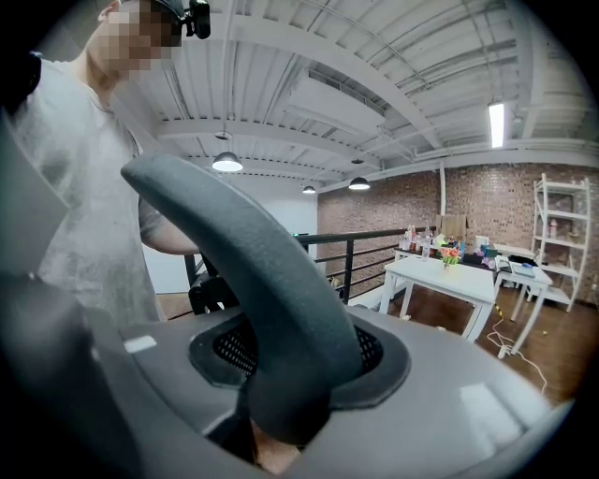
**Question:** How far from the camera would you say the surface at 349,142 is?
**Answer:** ~2.97 m

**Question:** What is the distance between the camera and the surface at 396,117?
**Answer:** ~1.78 m

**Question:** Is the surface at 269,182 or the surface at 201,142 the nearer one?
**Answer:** the surface at 201,142

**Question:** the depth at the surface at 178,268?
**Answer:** ~3.39 m

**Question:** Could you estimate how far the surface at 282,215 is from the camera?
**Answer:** ~6.41 m

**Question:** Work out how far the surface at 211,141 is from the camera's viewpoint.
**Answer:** ~2.65 m

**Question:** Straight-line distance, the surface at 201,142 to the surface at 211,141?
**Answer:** ~0.24 m

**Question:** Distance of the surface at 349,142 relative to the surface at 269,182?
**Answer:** ~3.90 m

